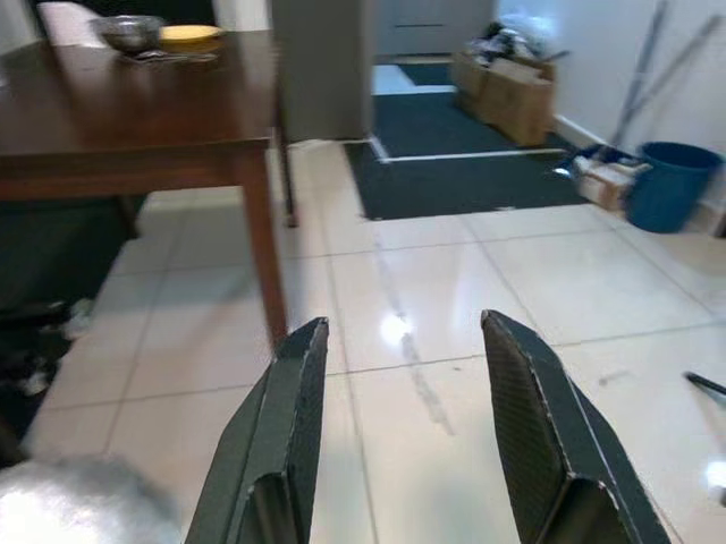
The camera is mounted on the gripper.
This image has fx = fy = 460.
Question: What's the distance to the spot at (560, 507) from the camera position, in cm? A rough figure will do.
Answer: Roughly 7 centimetres.

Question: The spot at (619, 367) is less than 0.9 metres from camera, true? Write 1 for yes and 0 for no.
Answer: 0

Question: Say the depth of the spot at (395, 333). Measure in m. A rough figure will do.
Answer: Estimated at 1.27 metres.

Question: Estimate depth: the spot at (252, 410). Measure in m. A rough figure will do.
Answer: 0.08 metres or so.

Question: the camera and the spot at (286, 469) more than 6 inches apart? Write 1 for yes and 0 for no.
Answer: 0

